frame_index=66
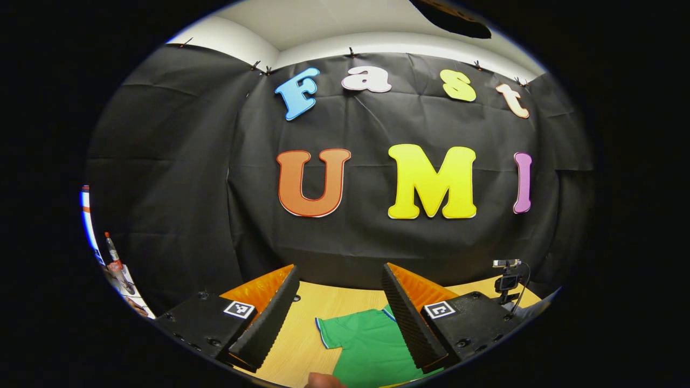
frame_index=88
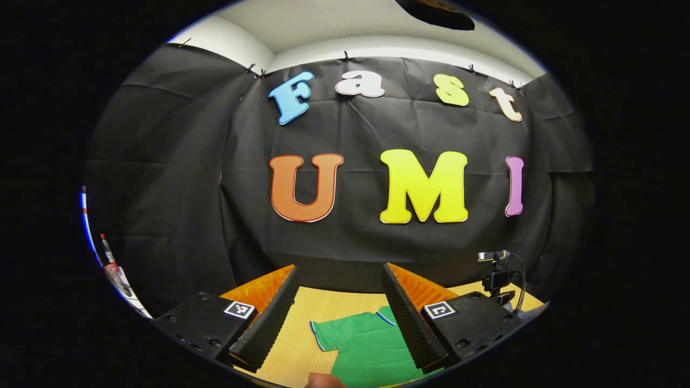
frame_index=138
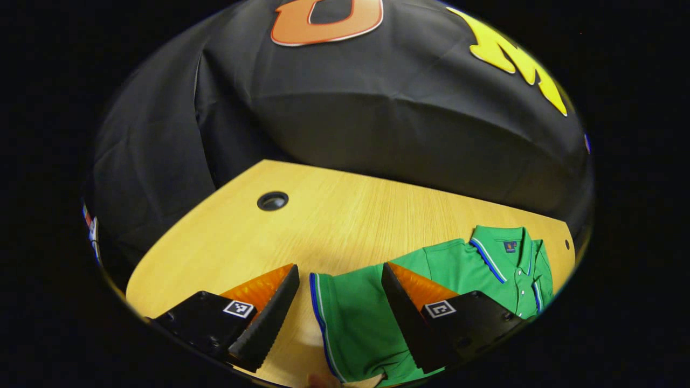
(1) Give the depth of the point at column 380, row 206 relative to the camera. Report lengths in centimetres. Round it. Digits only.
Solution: 25
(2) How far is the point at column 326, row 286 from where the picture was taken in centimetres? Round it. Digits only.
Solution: 14
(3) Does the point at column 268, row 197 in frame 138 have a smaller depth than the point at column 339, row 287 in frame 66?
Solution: yep
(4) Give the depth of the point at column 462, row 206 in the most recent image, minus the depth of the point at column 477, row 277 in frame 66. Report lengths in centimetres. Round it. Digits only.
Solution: -22
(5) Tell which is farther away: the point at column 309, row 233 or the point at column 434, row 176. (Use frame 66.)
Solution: point at column 309, row 233
